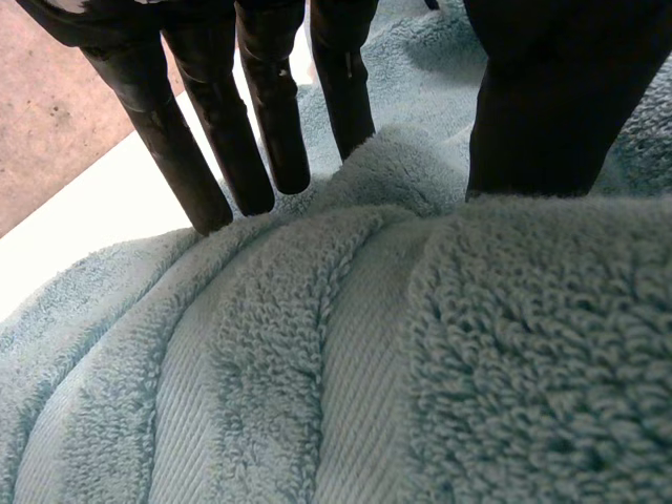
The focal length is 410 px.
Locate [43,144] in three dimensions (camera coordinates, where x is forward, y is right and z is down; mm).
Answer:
(525, -378, -143)

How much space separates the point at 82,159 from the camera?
0.56 metres

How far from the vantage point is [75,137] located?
1.821 ft

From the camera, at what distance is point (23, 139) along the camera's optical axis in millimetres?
509

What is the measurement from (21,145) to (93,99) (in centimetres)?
11.7

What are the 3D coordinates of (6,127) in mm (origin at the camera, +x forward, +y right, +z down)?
(495, -400, -155)

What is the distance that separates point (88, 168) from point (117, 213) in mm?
283

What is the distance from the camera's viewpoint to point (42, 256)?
1.156 ft

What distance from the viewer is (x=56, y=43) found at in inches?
21.05

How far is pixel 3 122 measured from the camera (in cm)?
49.2

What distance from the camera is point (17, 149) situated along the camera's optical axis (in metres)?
0.50

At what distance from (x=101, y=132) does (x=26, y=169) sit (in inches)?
4.37

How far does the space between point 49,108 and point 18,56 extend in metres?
0.06

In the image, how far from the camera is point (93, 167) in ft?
1.79

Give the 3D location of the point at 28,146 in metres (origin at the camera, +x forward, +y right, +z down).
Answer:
(0.513, -0.387, -0.137)

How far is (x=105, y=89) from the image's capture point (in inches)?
22.98
